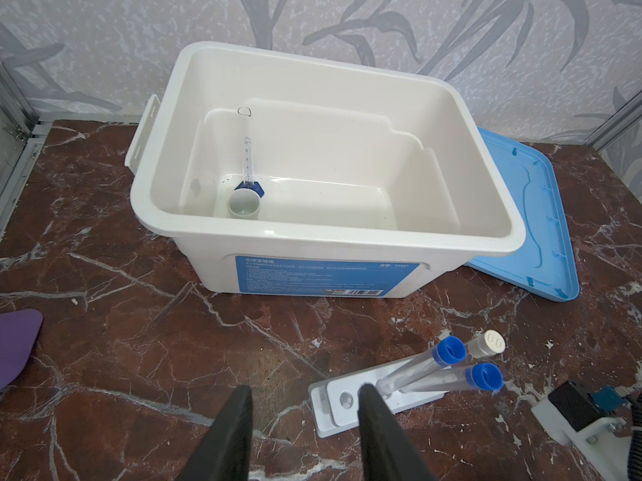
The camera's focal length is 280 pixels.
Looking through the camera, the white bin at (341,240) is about 21.3 centimeters away.
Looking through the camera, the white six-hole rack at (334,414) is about 26.8 centimeters away.
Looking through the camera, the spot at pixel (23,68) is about 39.7 centimeters away.
